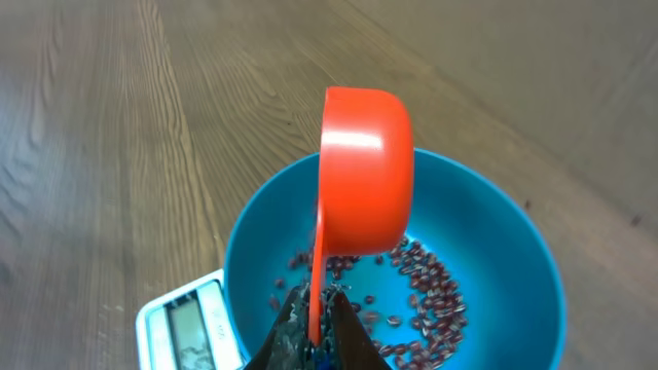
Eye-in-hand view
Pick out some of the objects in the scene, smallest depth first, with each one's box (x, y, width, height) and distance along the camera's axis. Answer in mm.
- blue bowl: [224, 149, 342, 221]; 189 mm
- coffee bean: [364, 311, 15, 13]; 210 mm
- white digital scale: [136, 269, 110, 101]; 227 mm

